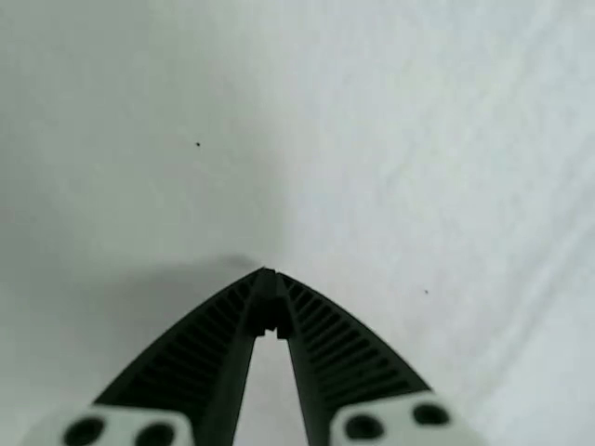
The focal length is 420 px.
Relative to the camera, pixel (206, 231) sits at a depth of 12.8 centimetres.
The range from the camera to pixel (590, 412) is 13.7 centimetres.
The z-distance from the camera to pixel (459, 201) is 11.8 centimetres.
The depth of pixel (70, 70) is 11.6 centimetres.
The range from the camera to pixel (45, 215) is 13.1 centimetres.
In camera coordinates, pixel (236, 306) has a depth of 10.9 centimetres.
